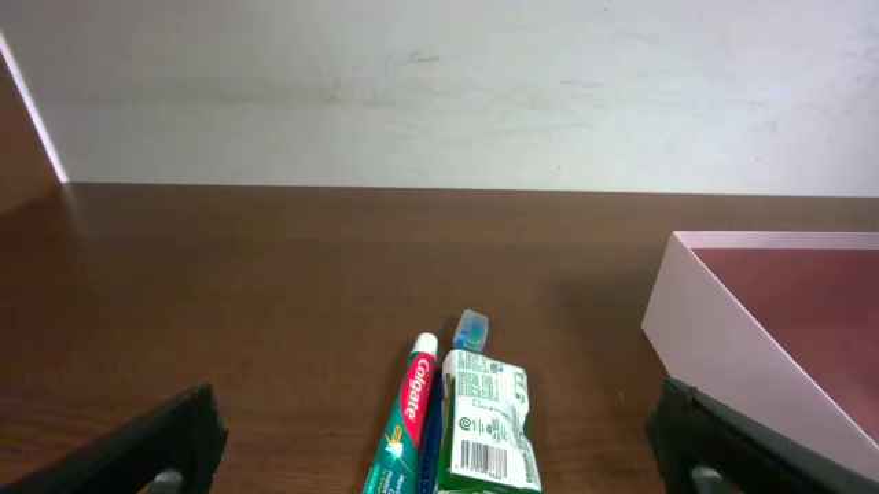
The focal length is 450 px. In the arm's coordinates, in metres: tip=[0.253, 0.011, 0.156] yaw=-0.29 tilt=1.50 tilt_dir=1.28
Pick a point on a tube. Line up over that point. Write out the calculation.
Tube: pixel (386, 471)
Spot straight below the gripper: below the image
Gap right in the image ≈ -0.027 m
Gap up in the image ≈ 0.085 m
Image right, in the arm's axes = (cos(yaw), sin(yaw)) = (cos(-0.29), sin(-0.29)) = (0.958, -0.286)
Image up, in the arm's axes = (-sin(yaw), cos(yaw)) = (0.286, 0.958)
Move = gap right * image right + gap up * image up = -0.027 * (0.958, -0.286) + 0.085 * (0.286, 0.958) = (-0.002, 0.089) m
New position = tip + move = (0.253, 0.011) + (-0.002, 0.089) = (0.251, 0.100) m
Length of the move = sqrt((-0.002)^2 + 0.089^2) = 0.089 m
Lined up already (within 0.02 m)? 0.089 >= 0.02, so no
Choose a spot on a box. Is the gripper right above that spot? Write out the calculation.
Box: pixel (756, 334)
Spot straight below the gripper: below the image
Gap right in the image ≈ 0.174 m
Gap up in the image ≈ 0.120 m
Image right, in the arm's axes = (cos(yaw), sin(yaw)) = (cos(-0.29), sin(-0.29)) = (0.958, -0.286)
Image up, in the arm's axes = (-sin(yaw), cos(yaw)) = (0.286, 0.958)
Move = gap right * image right + gap up * image up = 0.174 * (0.958, -0.286) + 0.120 * (0.286, 0.958) = (0.201, 0.065) m
New position = tip + move = (0.253, 0.011) + (0.201, 0.065) = (0.454, 0.076) m
Length of the move = sqrt(0.201^2 + 0.065^2) = 0.211 m
Lined up (within 0.02 m)? 0.211 >= 0.02, so no
